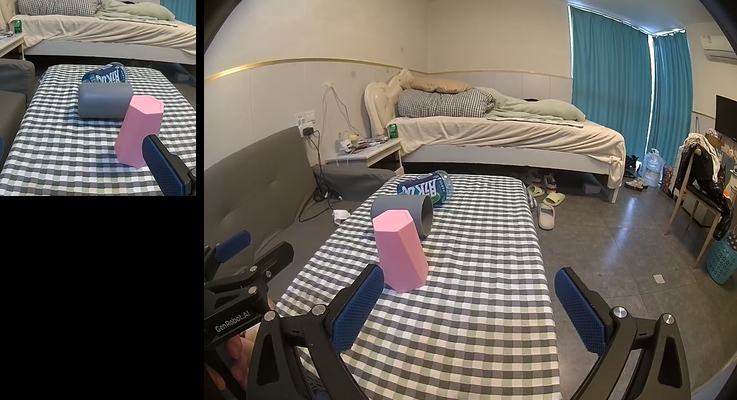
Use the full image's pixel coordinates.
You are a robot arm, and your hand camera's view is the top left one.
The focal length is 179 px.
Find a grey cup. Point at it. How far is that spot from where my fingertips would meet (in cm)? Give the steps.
Where the fingertips would meet: pixel (71, 132), depth ≈ 13.1 cm
Grey cup: pixel (104, 100), depth ≈ 32.1 cm
Forward = object depth - fingertip depth = 32.1 - 13.1 = 19.0 cm
Right of the fingertips ≈ 5.9 cm
Down from the fingertips ≈ -0.8 cm
Straight-line distance = √(forward² + right² + down²) = √(19.0² + 5.9² + (-0.8)²) = 19.9 cm
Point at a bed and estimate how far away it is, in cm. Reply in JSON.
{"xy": [108, 32], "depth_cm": 147.1}
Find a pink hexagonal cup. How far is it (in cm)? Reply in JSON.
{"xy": [138, 130], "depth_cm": 21.9}
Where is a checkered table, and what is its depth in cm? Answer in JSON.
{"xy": [79, 177], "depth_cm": 22.7}
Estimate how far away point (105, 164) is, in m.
0.248
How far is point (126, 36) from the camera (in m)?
1.456
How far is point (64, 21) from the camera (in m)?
1.487
